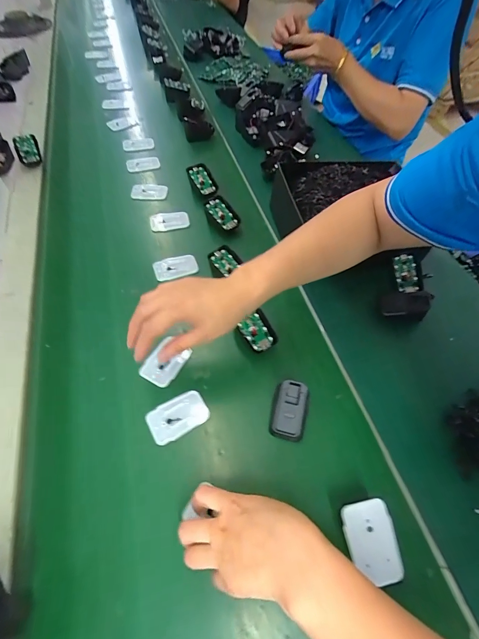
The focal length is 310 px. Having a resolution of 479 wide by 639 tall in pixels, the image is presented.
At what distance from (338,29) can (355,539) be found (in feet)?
3.80

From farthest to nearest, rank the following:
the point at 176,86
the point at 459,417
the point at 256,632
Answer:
1. the point at 176,86
2. the point at 459,417
3. the point at 256,632

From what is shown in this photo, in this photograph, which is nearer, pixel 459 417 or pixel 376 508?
pixel 376 508

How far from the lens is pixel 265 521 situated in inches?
9.86

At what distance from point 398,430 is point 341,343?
149 millimetres

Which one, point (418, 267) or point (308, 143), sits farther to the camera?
point (308, 143)

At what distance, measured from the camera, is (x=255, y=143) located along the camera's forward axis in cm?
72.8

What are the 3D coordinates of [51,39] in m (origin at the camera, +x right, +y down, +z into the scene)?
(-0.609, -0.908, 1.006)

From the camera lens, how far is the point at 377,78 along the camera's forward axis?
733 millimetres

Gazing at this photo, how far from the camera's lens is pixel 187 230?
0.57m

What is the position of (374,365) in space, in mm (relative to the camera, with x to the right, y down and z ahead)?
(214, 72, 493)

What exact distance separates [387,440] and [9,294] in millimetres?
590

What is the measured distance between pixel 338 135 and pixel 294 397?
79.9cm

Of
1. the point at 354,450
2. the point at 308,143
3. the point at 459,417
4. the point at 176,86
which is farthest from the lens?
the point at 176,86

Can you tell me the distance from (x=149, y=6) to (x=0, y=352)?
1.51m

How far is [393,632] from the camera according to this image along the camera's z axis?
0.601 ft

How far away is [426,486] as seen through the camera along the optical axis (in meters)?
0.40

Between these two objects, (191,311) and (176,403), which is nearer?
(191,311)

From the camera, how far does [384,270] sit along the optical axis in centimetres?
50.1

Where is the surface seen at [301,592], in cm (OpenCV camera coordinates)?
(4.0, 17.6, 20.0)

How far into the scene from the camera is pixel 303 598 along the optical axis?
199mm

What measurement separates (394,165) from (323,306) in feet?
0.97

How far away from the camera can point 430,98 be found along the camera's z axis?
0.70m
